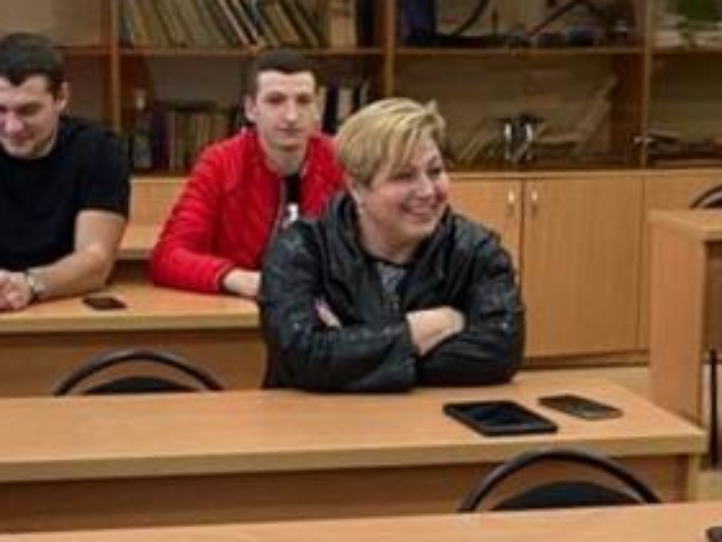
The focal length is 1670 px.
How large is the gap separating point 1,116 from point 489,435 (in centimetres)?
176

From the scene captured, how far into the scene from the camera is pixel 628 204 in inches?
269

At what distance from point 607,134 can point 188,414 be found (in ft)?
13.4

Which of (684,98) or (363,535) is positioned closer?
(363,535)

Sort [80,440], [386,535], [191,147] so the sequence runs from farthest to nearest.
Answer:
1. [191,147]
2. [80,440]
3. [386,535]

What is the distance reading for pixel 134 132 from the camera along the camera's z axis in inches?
258

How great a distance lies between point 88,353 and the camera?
155 inches

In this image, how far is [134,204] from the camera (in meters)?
6.38

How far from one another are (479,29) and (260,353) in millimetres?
3093

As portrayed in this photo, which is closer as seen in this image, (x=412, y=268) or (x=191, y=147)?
(x=412, y=268)

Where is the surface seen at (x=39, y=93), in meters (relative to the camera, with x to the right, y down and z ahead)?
(-0.80, -0.44, 4.15)

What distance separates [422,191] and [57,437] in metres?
0.83

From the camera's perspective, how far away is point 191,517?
3.03 m

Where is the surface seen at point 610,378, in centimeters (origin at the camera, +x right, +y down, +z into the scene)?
(99, 43, 664)

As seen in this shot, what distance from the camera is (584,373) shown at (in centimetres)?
684

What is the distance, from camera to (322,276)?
333 cm

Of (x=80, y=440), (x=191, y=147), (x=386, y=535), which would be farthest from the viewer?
(x=191, y=147)

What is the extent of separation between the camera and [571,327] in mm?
6847

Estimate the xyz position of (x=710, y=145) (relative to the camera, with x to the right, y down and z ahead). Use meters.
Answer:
(1.47, -0.53, 7.02)

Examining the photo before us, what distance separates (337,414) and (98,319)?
0.93 metres

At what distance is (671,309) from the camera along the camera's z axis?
5.59 m

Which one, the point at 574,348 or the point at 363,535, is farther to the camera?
the point at 574,348

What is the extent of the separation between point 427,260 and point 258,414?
0.47 m
